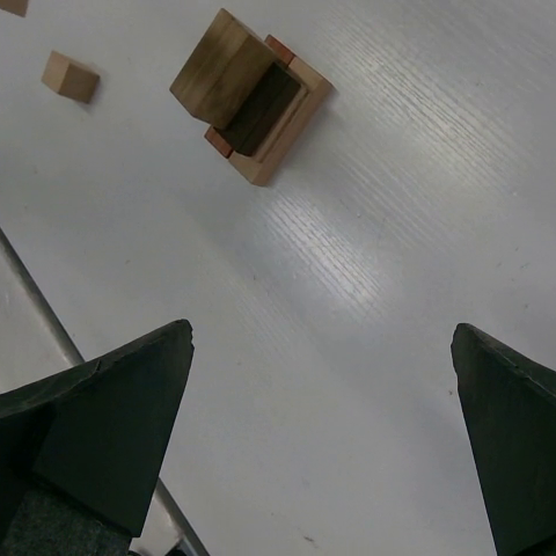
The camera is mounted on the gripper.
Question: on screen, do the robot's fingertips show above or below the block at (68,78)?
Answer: In the picture, the robot's fingertips are below the block at (68,78).

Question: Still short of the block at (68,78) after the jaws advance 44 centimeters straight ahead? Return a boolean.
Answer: false

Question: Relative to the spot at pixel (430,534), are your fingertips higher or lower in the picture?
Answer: In the picture, the fingertips appear higher than the spot at pixel (430,534).

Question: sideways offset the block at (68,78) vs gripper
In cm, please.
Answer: 23.4 centimeters left or so.

